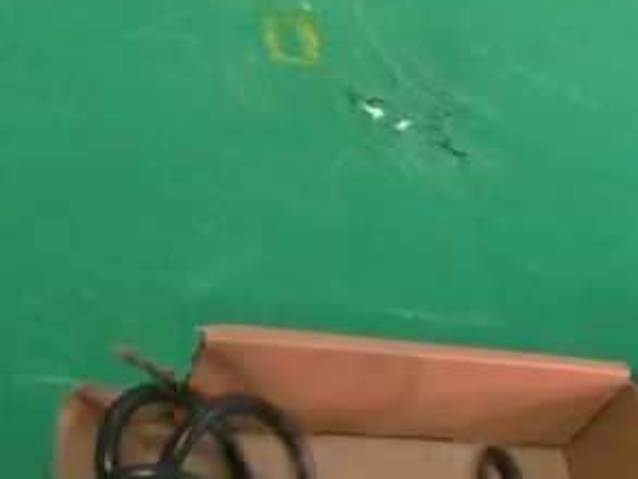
camera distance difference the spot at x=549, y=1 vs the box at x=406, y=382 = 29.4 centimeters
lens-to-spot at x=1, y=390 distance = 29.8 centimeters
closer to viewer the spot at x=242, y=416 vs the spot at x=554, y=103 = the spot at x=242, y=416
